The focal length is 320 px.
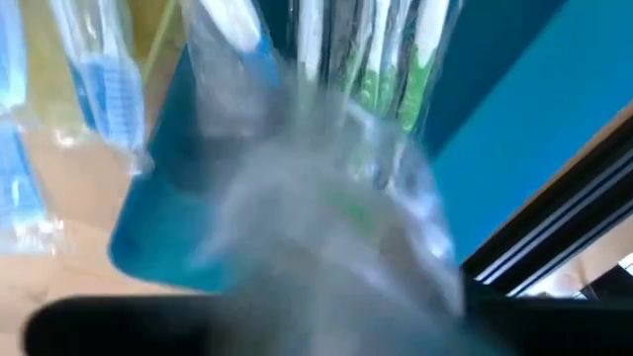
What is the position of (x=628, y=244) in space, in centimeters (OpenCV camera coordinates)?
(31.7, 7.0, 32.3)

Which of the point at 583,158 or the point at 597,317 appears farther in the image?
the point at 583,158

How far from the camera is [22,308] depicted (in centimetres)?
25.1

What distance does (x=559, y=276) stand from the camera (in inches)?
12.85

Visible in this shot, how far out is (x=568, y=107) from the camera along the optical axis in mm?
170

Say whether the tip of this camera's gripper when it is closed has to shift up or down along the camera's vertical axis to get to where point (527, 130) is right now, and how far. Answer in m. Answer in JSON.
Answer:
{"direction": "up", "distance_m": 0.045}

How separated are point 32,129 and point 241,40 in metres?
0.17

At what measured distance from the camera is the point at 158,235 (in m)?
0.18

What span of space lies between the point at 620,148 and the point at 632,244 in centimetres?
14.2

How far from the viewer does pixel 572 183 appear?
0.27 meters

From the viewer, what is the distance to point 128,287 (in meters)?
0.26

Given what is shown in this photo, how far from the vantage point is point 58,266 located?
236 mm

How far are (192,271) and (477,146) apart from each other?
188 millimetres

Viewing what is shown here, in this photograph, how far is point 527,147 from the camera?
0.18m

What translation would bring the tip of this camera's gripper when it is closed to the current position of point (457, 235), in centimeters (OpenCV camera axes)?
(7.8, 1.9, 9.0)

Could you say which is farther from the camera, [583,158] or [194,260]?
[583,158]

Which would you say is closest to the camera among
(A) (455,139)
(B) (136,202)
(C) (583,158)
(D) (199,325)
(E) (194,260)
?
(D) (199,325)

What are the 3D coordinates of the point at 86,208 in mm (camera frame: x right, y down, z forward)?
(-153, 22, 213)

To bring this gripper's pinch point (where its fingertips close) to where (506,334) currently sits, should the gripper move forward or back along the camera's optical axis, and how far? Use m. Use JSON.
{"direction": "back", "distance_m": 0.069}

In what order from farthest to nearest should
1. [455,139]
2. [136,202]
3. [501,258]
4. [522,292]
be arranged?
[522,292]
[501,258]
[455,139]
[136,202]

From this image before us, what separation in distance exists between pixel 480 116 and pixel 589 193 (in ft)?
0.48

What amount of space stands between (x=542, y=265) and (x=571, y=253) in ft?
0.09

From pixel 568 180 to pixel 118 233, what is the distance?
32.7 cm

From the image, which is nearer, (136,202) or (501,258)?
(136,202)

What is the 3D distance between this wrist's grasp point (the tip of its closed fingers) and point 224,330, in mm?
77

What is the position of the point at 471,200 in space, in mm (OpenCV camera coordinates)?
(97, 15, 199)

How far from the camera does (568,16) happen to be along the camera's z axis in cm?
18.2
